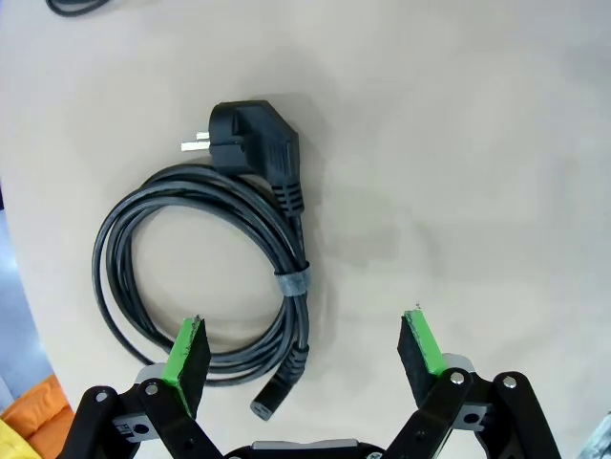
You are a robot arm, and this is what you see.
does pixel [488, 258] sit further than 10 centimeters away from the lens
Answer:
yes
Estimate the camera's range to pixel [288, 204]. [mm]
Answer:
about 172 millimeters
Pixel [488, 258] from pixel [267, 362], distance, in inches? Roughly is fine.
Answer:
about 6 inches
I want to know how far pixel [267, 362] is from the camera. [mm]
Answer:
about 211 millimeters
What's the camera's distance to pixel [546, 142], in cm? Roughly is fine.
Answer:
about 15 centimeters
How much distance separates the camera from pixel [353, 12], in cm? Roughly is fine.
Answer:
about 15 centimeters
